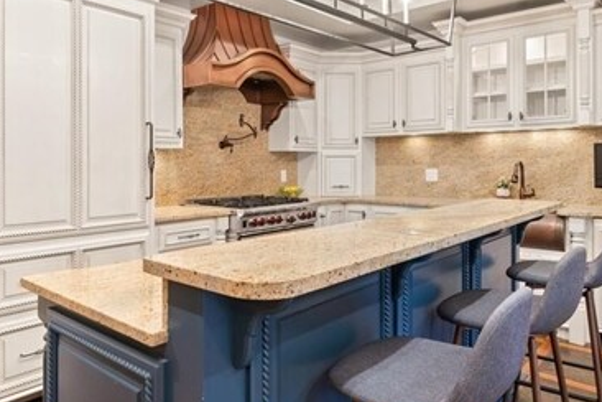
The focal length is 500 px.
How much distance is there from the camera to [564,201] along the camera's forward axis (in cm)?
426

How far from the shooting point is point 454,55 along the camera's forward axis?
14.4 ft

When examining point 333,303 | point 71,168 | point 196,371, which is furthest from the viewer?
point 71,168

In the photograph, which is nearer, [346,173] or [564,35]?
[564,35]

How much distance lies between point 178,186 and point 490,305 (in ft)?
9.72

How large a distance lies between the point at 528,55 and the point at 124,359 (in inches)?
154

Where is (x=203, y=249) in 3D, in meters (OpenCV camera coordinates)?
(-0.28, 0.13, 1.43)

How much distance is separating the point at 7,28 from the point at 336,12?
68.0 inches

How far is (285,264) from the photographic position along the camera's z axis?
3.95ft

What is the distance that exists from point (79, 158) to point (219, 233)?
1.22 m

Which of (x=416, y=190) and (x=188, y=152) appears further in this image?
(x=416, y=190)

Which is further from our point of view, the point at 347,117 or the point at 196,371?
the point at 347,117

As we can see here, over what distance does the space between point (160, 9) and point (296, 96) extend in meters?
1.42

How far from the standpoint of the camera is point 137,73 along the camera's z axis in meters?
3.09

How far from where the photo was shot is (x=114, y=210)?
3033 millimetres

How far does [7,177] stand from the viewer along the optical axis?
8.30 feet

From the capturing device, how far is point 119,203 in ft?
10.0

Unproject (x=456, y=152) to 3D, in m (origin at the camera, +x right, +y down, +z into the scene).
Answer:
(1.52, -0.49, 4.88)

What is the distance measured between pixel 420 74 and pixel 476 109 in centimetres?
63

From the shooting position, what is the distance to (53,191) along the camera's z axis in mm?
2726

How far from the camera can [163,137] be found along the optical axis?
12.0 feet

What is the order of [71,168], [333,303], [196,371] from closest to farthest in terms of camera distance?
[196,371], [333,303], [71,168]

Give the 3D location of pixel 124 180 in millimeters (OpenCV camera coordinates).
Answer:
(-1094, -133, 3071)
